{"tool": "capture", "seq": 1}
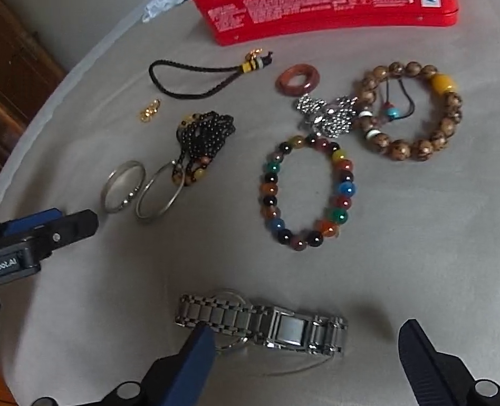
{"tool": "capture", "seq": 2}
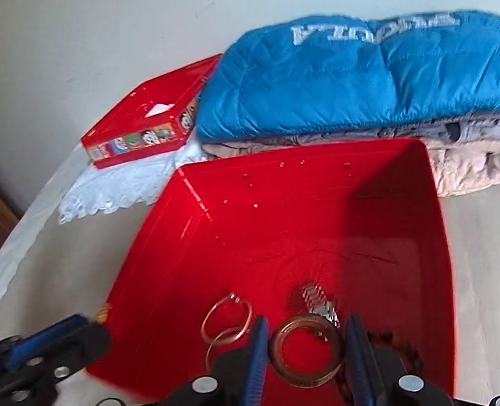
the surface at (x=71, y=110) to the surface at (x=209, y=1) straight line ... 21.1 inches
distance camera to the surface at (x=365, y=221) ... 11.2 inches
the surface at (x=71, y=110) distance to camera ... 32.6 inches
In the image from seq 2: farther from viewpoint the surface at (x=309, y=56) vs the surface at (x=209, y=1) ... the surface at (x=209, y=1)
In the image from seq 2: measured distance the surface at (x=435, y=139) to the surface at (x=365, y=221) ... 4.5 inches
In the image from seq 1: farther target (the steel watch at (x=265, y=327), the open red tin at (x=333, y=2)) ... the open red tin
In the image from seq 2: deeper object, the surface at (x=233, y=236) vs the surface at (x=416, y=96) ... the surface at (x=233, y=236)
